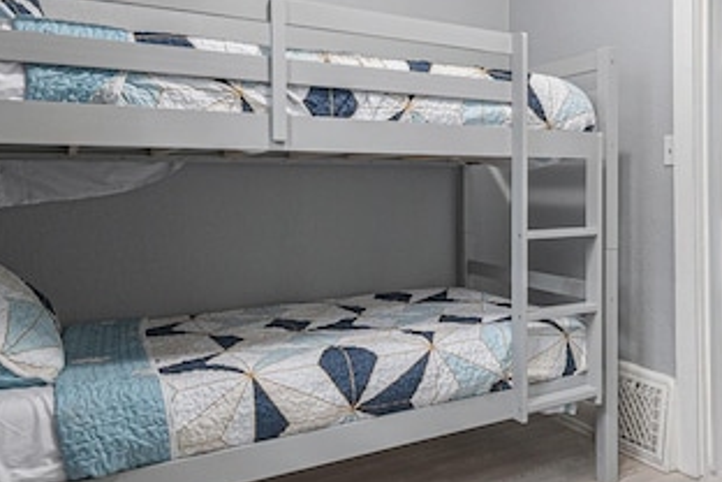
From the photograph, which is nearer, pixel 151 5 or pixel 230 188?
pixel 151 5

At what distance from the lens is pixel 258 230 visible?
9.36 ft

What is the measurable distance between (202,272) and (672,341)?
5.80 feet

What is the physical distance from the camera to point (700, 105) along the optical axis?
218 centimetres

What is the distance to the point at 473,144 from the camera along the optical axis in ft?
6.51

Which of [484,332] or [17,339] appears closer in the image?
[17,339]

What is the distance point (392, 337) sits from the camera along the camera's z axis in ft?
6.61

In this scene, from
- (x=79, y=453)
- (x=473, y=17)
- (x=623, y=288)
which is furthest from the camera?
(x=473, y=17)

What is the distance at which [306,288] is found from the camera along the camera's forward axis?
2.94 m

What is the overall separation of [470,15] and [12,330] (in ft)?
7.39

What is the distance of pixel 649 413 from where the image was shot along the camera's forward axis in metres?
2.43

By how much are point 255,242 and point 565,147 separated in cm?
131

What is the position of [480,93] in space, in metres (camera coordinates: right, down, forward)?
(0.35, -0.43, 1.96)

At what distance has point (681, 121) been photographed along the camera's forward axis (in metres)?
2.21

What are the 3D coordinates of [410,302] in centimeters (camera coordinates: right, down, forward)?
(21, 24, 276)

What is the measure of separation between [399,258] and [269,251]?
0.57 meters

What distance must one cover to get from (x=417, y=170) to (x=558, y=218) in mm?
675

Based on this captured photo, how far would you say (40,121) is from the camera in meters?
1.60

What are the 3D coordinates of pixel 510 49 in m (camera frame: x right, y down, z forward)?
(0.45, -0.58, 2.00)

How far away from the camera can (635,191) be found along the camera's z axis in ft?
8.12

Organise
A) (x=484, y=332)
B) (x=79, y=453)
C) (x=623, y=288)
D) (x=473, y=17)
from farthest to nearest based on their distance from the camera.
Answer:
(x=473, y=17) > (x=623, y=288) > (x=484, y=332) > (x=79, y=453)

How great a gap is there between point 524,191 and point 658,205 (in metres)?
0.66
